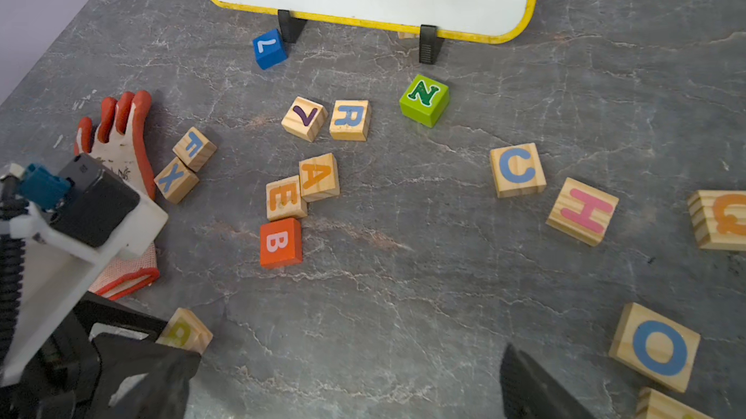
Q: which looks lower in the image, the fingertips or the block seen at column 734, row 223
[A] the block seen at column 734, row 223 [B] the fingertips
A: B
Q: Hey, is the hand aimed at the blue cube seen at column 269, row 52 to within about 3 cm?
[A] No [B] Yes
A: A
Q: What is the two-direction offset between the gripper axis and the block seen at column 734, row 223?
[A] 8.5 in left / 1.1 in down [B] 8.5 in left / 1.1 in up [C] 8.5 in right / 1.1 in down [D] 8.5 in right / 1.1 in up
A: C
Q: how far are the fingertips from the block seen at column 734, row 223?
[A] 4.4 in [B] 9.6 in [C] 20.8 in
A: B
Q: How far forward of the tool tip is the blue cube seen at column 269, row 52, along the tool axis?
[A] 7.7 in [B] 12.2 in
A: B
